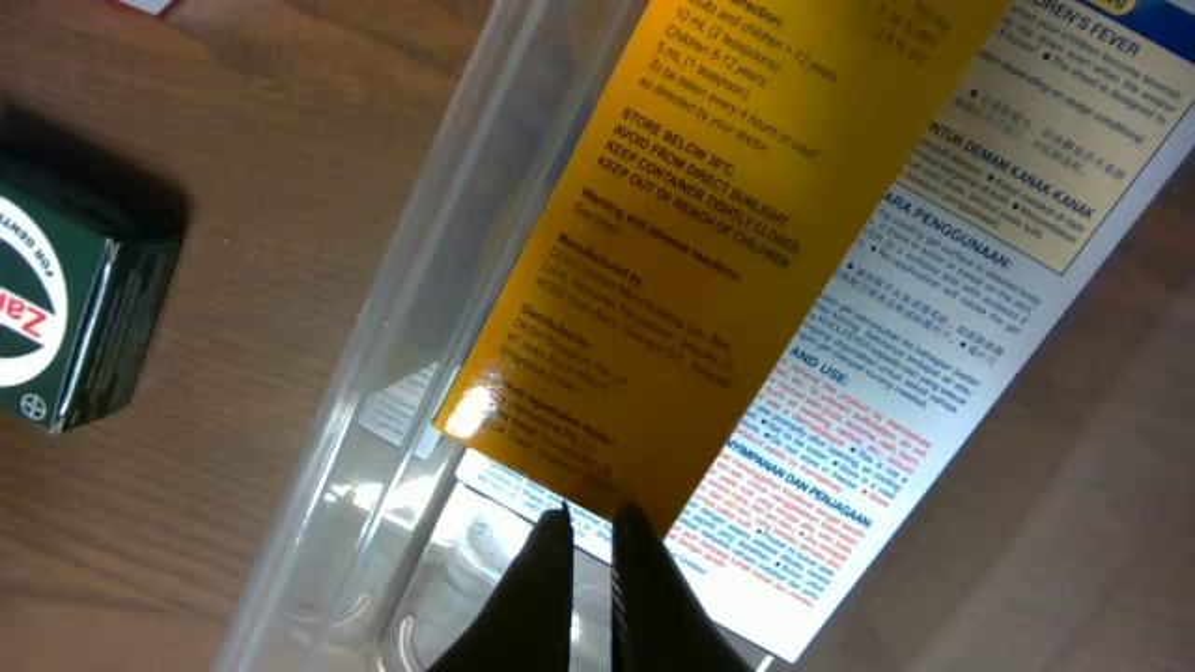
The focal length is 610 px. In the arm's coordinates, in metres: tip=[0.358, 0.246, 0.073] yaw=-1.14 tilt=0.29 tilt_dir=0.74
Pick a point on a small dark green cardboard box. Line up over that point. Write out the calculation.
Small dark green cardboard box: at (88, 258)
Spot straight below the gripper: (619, 404)
Offset right in the picture ≈ -0.142 m
Offset up in the picture ≈ 0.042 m
Picture right, in the arm's axes = (cos(yaw), sin(yaw)) = (cos(-1.14), sin(-1.14)) = (0.418, -0.909)
Picture up, in the arm's axes = (-sin(yaw), cos(yaw)) = (0.909, 0.418)
Move = offset right × picture right + offset up × picture up = -0.142 × (0.418, -0.909) + 0.042 × (0.909, 0.418) = (-0.021, 0.147) m
Goal = tip + move = (0.358, 0.246) + (-0.021, 0.147) = (0.337, 0.393) m
Length of the move = √((-0.021)² + 0.147²) = 0.148 m
Lined up already (within 0.02 m)? 0.148 ≥ 0.02, so no
